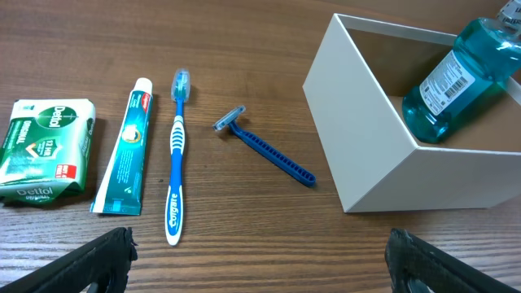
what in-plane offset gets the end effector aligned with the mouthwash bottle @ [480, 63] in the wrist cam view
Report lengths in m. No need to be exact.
0.22 metres to the right / 0.03 metres up
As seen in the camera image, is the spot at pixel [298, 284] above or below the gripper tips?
below
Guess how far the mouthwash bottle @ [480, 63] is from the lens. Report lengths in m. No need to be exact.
0.27 metres
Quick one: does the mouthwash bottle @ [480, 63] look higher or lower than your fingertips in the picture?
higher
